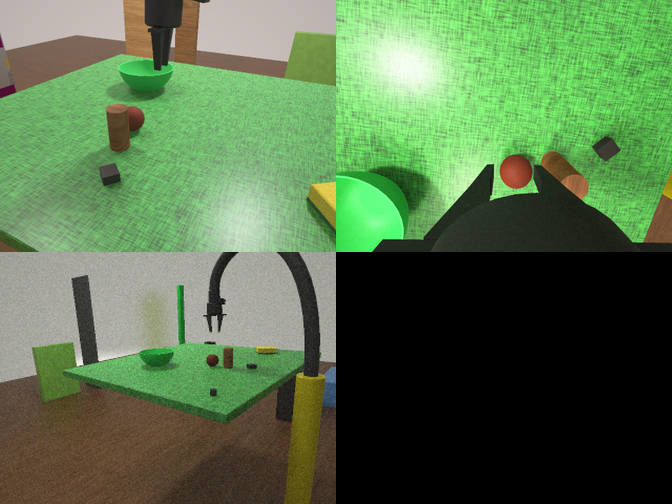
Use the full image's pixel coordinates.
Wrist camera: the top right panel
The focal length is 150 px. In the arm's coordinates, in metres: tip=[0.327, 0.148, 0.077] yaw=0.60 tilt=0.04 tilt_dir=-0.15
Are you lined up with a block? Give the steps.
Block: pixel (606, 148)
Spot straight below the gripper: (506, 131)
Error right in the image ≈ 0.178 m
Error up in the image ≈ -0.025 m
Image right, in the arm's axes = (cos(yaw), sin(yaw)) = (cos(0.60), sin(0.60)) = (0.825, 0.565)
Image up, in the arm's axes = (-sin(yaw), cos(yaw)) = (-0.565, 0.825)
Move = error right × image right + error up × image up = 0.178 × (0.825, 0.565) + (-0.025) × (-0.565, 0.825) = (0.161, 0.080) m
Target = tip + move = (0.327, 0.148) + (0.161, 0.080) = (0.488, 0.228) m
Length of the move = √(0.161² + 0.080²) = 0.180 m
Lined up (within 0.02 m)? 0.180 ≥ 0.02, so no
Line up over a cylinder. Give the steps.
Cylinder: pixel (565, 173)
Spot straight below the gripper: (506, 131)
Error right in the image ≈ 0.079 m
Error up in the image ≈ -0.040 m
Image right, in the arm's axes = (cos(yaw), sin(yaw)) = (cos(0.60), sin(0.60)) = (0.825, 0.565)
Image up, in the arm's axes = (-sin(yaw), cos(yaw)) = (-0.565, 0.825)
Move = error right × image right + error up × image up = 0.079 × (0.825, 0.565) + (-0.040) × (-0.565, 0.825) = (0.088, 0.012) m
Target = tip + move = (0.327, 0.148) + (0.088, 0.012) = (0.415, 0.160) m
Length of the move = √(0.088² + 0.012²) = 0.089 m
Lined up to begin with (within 0.02 m)? 0.089 ≥ 0.02, so no
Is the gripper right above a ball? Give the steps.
Ball: pixel (516, 172)
Spot straight below the gripper: (506, 131)
Error right in the image ≈ 0.015 m
Error up in the image ≈ -0.051 m
Image right, in the arm's axes = (cos(yaw), sin(yaw)) = (cos(0.60), sin(0.60)) = (0.825, 0.565)
Image up, in the arm's axes = (-sin(yaw), cos(yaw)) = (-0.565, 0.825)
Move = error right × image right + error up × image up = 0.015 × (0.825, 0.565) + (-0.051) × (-0.565, 0.825) = (0.041, -0.034) m
Target = tip + move = (0.327, 0.148) + (0.041, -0.034) = (0.368, 0.114) m
Length of the move = √(0.041² + (-0.034)²) = 0.053 m
Lined up (within 0.02 m)? 0.053 ≥ 0.02, so no
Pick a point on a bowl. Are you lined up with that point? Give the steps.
Bowl: pixel (368, 211)
Spot straight below the gripper: (506, 131)
Error right in the image ≈ -0.267 m
Error up in the image ≈ -0.162 m
Image right, in the arm's axes = (cos(yaw), sin(yaw)) = (cos(0.60), sin(0.60)) = (0.825, 0.565)
Image up, in the arm's axes = (-sin(yaw), cos(yaw)) = (-0.565, 0.825)
Move = error right × image right + error up × image up = -0.267 × (0.825, 0.565) + (-0.162) × (-0.565, 0.825) = (-0.129, -0.285) m
Target = tip + move = (0.327, 0.148) + (-0.129, -0.285) = (0.198, -0.137) m
Length of the move = √((-0.129)² + (-0.285)²) = 0.313 m
Lined up (within 0.02 m)? 0.313 ≥ 0.02, so no
